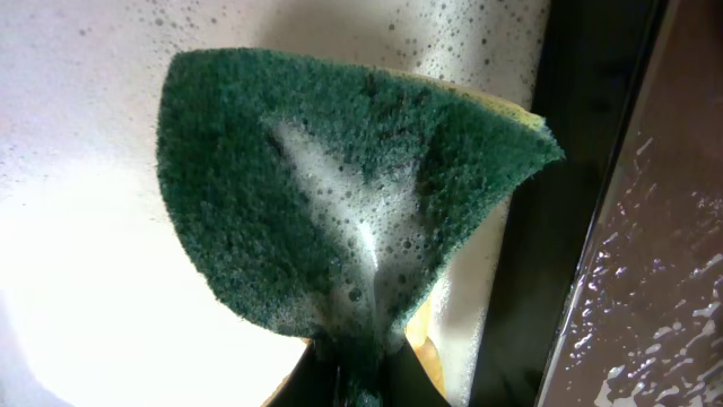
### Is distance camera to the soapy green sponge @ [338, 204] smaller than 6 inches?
yes

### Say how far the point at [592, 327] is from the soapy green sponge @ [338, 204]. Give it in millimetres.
about 146 millimetres

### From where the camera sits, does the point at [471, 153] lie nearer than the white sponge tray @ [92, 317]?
yes

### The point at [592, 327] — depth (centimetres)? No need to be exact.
about 16 centimetres

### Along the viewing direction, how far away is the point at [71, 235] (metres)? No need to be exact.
about 0.11 metres

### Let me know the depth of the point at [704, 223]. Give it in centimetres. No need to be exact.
about 15 centimetres

